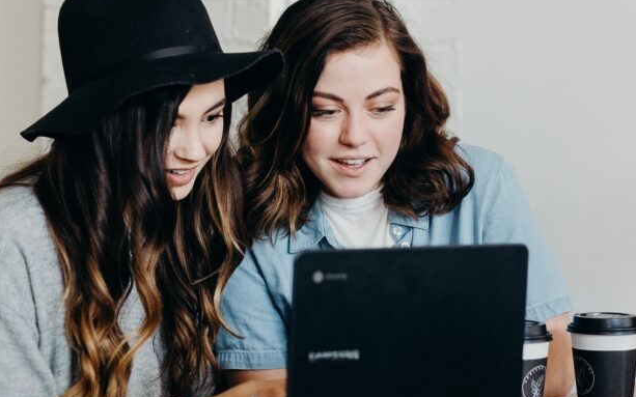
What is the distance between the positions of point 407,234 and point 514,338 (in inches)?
23.6

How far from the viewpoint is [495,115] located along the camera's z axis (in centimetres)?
238

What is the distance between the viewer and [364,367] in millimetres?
1244

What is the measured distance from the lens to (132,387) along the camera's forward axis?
162cm

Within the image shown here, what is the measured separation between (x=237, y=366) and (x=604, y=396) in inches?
21.0

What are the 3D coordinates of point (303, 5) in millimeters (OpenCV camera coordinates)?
(-22, -298, 1863)

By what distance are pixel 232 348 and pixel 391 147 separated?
386 mm

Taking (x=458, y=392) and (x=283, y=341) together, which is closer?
(x=458, y=392)

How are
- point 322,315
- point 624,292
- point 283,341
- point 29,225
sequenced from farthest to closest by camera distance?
point 624,292, point 283,341, point 29,225, point 322,315

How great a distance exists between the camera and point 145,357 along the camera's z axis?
1.64 metres

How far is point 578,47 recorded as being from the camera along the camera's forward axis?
225 centimetres

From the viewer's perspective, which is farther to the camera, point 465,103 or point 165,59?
point 465,103

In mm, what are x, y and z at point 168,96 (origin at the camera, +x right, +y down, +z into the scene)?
(-193, -131, 1563)

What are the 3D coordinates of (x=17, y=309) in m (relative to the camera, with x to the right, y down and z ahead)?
(-0.36, 0.13, 1.46)

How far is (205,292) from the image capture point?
1.73 m

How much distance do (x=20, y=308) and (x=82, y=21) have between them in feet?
1.27

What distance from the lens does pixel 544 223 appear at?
2320 mm

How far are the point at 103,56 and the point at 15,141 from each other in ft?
4.79

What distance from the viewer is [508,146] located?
236 centimetres

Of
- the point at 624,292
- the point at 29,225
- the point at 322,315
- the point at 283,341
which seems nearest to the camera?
the point at 322,315

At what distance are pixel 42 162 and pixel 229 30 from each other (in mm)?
904

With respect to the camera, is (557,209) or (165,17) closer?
(165,17)

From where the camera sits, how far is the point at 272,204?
6.11 ft
